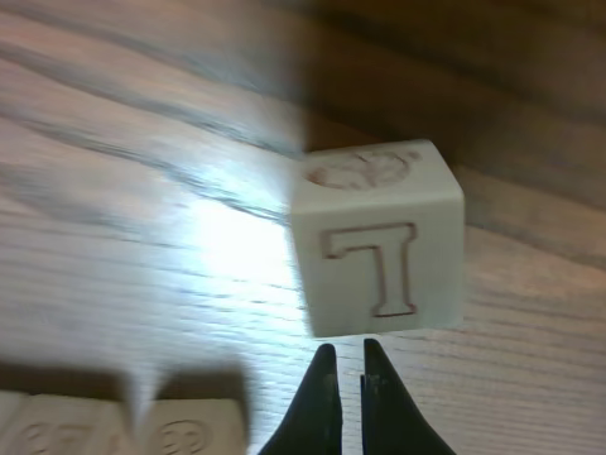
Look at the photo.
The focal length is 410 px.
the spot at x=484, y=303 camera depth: 4 inches
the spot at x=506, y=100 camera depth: 3 inches
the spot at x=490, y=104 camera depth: 3 inches
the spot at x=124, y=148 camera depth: 4 inches
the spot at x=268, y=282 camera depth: 5 inches
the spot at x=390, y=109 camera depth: 4 inches
